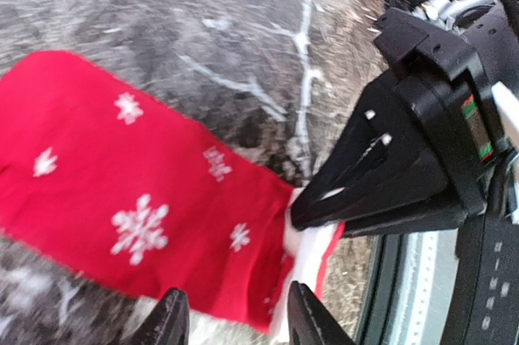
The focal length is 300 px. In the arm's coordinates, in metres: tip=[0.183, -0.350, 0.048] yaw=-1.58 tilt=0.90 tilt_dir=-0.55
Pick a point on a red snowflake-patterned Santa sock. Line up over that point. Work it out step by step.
Red snowflake-patterned Santa sock: at (94, 174)
Going straight down, the gripper lands at: (196, 284)
Offset right in the image ~ -0.044 m
Offset up in the image ~ 0.042 m
Image right, in the arm's axes = (cos(yaw), sin(yaw)) = (cos(-1.58), sin(-1.58)) = (-0.009, -1.000)
Image up, in the arm's axes = (-sin(yaw), cos(yaw)) = (1.000, -0.009)
Move = offset right * image right + offset up * image up = -0.044 * (-0.009, -1.000) + 0.042 * (1.000, -0.009) = (0.042, 0.044) m
New position = tip + move = (0.183, -0.350) + (0.042, 0.044) = (0.225, -0.306) m
Length of the move = sqrt(0.042**2 + 0.044**2) = 0.061 m
Already lined up (within 0.02 m)? 0.061 >= 0.02, so no
